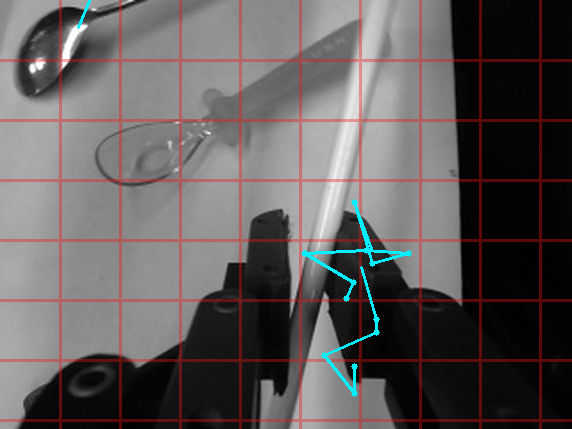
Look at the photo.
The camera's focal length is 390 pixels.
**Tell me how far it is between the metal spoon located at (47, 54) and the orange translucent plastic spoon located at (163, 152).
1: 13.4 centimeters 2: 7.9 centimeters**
2

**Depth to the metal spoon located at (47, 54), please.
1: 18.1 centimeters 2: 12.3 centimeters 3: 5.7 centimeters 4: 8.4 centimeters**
1

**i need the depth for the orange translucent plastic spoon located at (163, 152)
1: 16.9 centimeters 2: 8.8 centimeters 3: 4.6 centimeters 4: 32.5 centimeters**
1

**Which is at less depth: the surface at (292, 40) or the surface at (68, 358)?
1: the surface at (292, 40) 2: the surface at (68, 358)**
2

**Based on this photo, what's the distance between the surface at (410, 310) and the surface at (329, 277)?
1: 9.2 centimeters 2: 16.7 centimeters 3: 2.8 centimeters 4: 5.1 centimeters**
3

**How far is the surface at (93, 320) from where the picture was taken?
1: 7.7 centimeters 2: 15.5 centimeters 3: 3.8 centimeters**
2

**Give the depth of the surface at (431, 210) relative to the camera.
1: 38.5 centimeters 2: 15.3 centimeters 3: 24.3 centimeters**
2

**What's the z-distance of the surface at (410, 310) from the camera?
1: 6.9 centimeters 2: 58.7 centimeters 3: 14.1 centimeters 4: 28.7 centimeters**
1

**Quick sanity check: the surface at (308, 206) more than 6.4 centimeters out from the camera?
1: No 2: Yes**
2

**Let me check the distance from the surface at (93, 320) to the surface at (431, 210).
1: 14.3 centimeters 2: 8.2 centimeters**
1

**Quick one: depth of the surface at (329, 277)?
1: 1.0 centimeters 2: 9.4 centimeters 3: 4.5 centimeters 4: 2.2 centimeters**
2

